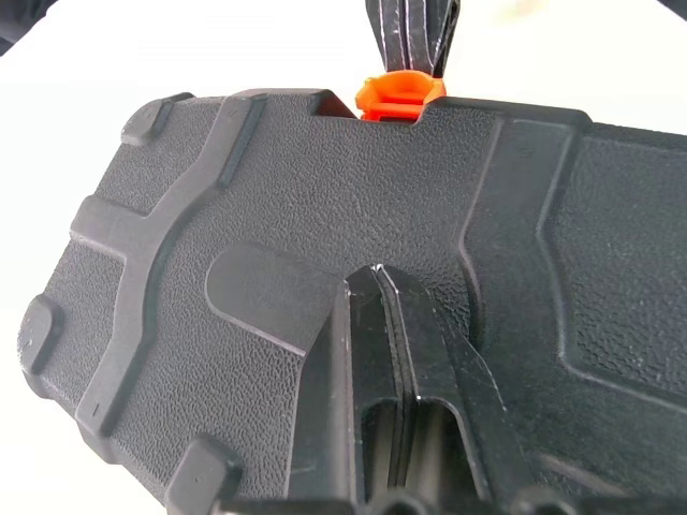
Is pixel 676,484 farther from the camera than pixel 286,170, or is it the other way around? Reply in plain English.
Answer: pixel 286,170
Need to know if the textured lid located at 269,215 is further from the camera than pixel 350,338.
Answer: yep
